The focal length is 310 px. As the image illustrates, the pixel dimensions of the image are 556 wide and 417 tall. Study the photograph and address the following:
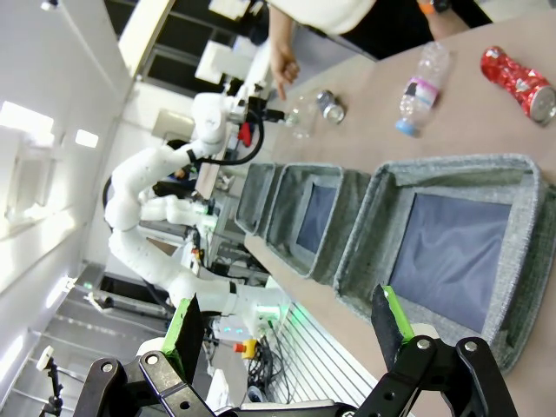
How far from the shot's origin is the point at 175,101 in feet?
18.843

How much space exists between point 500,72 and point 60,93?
3.630 meters

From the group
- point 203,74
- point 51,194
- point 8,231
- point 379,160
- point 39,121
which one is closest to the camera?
point 379,160

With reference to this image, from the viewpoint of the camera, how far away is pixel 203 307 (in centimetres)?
100.2

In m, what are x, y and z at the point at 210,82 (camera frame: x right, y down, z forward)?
(-1.312, -2.691, 5.909)

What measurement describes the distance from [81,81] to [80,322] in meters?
3.199

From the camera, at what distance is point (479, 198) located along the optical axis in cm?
34.1

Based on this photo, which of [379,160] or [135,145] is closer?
[379,160]

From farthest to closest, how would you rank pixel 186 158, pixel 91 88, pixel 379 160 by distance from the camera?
pixel 91 88 > pixel 186 158 > pixel 379 160

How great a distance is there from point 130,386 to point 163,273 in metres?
0.908

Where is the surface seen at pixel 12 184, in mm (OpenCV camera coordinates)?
(-2319, -282, 2087)

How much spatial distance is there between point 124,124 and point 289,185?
5.787 metres

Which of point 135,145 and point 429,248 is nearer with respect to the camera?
point 429,248

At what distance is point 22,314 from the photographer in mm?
2565

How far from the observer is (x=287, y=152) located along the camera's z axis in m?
1.052

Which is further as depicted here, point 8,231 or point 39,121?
point 39,121

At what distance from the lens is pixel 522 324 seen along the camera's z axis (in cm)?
24.4

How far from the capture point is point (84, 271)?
4.986 meters

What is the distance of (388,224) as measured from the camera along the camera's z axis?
1.604 ft

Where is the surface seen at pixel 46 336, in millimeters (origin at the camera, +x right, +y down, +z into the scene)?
(-2916, 1525, 3067)

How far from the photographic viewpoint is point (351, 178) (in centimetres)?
54.9

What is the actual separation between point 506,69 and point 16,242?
11.435ft

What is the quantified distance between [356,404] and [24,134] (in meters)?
3.051
